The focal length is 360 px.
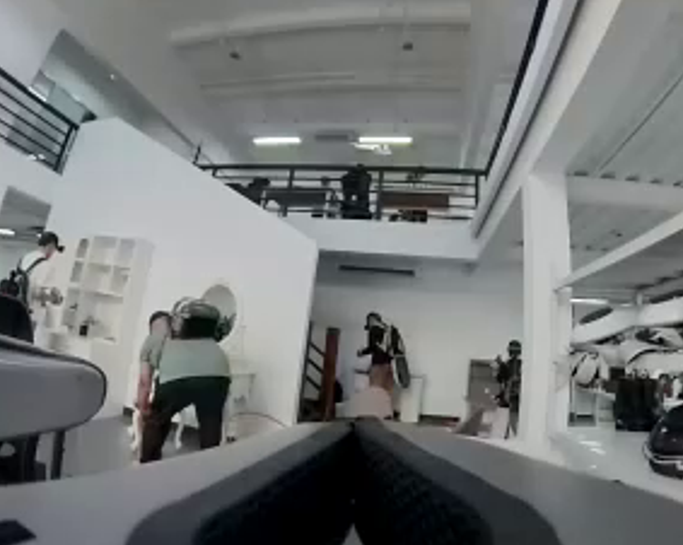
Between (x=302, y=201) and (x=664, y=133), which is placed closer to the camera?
(x=664, y=133)

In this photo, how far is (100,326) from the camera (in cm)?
354.5

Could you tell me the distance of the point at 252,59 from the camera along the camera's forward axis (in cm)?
569.3

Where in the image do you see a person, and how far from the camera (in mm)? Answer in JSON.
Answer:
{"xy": [187, 374], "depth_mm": 2275}

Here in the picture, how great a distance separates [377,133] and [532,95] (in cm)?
550.2

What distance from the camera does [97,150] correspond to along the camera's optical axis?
4032 mm

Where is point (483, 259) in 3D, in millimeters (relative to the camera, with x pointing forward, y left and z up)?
(4670, -1910, 161)

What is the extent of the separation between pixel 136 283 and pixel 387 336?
10.508 feet

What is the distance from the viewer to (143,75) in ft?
17.04

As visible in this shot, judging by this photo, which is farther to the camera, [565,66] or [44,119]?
[44,119]

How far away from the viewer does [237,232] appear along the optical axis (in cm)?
352.8

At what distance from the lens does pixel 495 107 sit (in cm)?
534.2

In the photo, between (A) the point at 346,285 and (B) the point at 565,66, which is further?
(A) the point at 346,285

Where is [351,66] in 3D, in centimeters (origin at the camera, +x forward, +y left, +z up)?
(566.1, -14.6, 354.2)

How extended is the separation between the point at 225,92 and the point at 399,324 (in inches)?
214.82

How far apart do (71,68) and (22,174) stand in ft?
7.41

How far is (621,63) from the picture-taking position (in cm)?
114.0

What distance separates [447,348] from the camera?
5.36 metres
